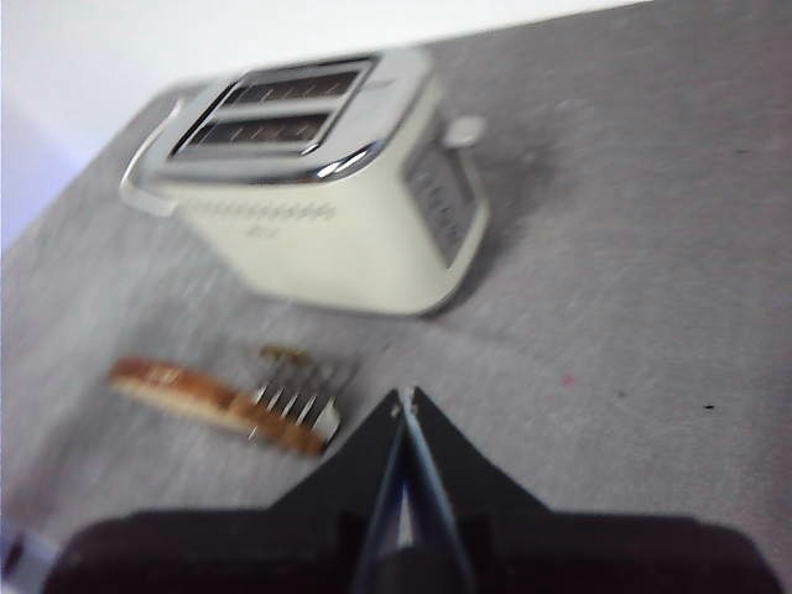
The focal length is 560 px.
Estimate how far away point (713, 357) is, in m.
0.38
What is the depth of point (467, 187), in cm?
45.8
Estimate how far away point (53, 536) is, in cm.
49.2
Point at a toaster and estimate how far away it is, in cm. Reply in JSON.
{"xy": [326, 176], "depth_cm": 36.4}
